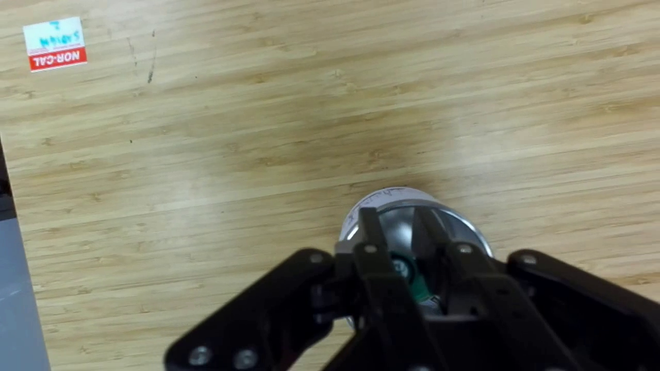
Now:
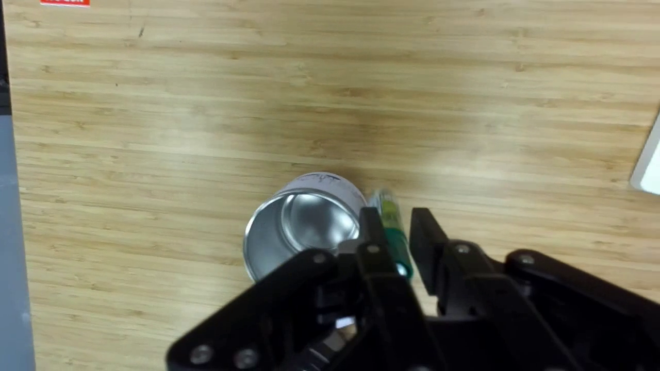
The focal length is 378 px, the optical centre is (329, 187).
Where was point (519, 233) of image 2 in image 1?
[633, 204]
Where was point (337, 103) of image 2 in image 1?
[387, 105]
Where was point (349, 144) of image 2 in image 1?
[411, 147]
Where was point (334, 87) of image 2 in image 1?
[381, 87]
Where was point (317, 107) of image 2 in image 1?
[366, 114]
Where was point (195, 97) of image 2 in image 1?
[223, 135]
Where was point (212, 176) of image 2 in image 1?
[258, 221]
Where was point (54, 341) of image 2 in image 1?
out of view
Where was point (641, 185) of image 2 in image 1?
out of view
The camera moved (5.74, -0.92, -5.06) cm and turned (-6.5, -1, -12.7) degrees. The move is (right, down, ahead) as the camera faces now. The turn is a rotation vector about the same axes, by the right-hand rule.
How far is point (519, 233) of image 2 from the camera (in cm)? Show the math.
Same point in image 1: (633, 204)
Lens distortion: small
With the camera's turn undone = (633, 204) rotated by (6.5, 1, 12.7) degrees = (635, 229)
Disparity in x = 635 - 519 = 116 px
Pixels from centre = 635 - 329 = 306 px
Depth = (focal length × move right - pixels from centre × move ahead) / disparity = (378 × 5.74 - 306 × (-5.06)) / 116 = (2169.72 - (-1548.36)) / 116 = 3718.08 / 116 = 32.1 cm
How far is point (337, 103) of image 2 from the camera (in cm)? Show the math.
Same point in image 1: (387, 105)
Lens distortion: small
With the camera's turn undone = (387, 105) rotated by (6.5, 1, 12.7) degrees = (418, 75)
Disparity in x = 418 - 337 = 81 px
Pixels from centre = 418 - 329 = 89 px
Depth = (focal length × move right - pixels from centre × move ahead) / disparity = (378 × 5.74 - 89 × (-5.06)) / 81 = (2169.72 - (-450.34)) / 81 = 2620.06 / 81 = 32.3 cm
